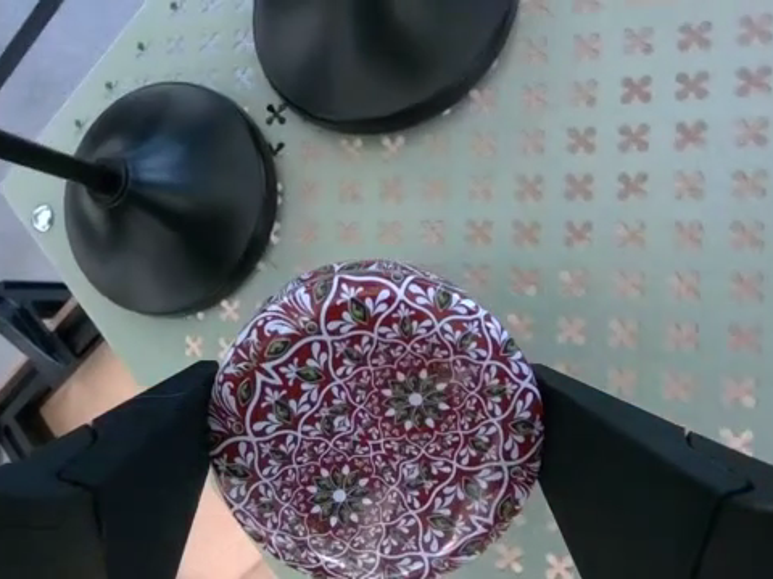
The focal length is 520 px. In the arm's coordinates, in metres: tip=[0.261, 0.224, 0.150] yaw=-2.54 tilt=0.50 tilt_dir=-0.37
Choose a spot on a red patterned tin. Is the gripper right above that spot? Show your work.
Red patterned tin: pixel (377, 422)
Spot straight below the gripper: (367, 385)
Gap right in the picture: about 0.005 m
Gap up in the picture: about -0.005 m
Picture right, in the arm's axes = (cos(yaw), sin(yaw)) = (cos(-2.54), sin(-2.54)) = (-0.824, -0.566)
Picture up, in the arm's axes = (-sin(yaw), cos(yaw)) = (0.566, -0.824)
Move = gap right * picture right + gap up * picture up = 0.005 * (-0.824, -0.566) + (-0.005) * (0.566, -0.824) = (-0.007, 0.001) m
New position = tip + move = (0.261, 0.224) + (-0.007, 0.001) = (0.254, 0.225) m
Distance to move = sqrt((-0.007)^2 + 0.001^2) = 0.007 m
Lined up (within 0.02 m)? 0.007 < 0.02, so yes
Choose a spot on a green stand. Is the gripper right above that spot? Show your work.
Green stand: pixel (669, 193)
Spot straight below the gripper: (367, 385)
Gap right in the picture: about 0.064 m
Gap up in the picture: about 0.041 m
Picture right, in the arm's axes = (cos(yaw), sin(yaw)) = (cos(-2.54), sin(-2.54)) = (-0.824, -0.566)
Picture up, in the arm's axes = (-sin(yaw), cos(yaw)) = (0.566, -0.824)
Move = gap right * picture right + gap up * picture up = 0.064 * (-0.824, -0.566) + 0.041 * (0.566, -0.824) = (-0.030, -0.070) m
New position = tip + move = (0.261, 0.224) + (-0.030, -0.070) = (0.231, 0.154) m
Distance to move = sqrt((-0.030)^2 + (-0.070)^2) = 0.076 m
Lined up (within 0.02 m)? 0.076 >= 0.02, so no
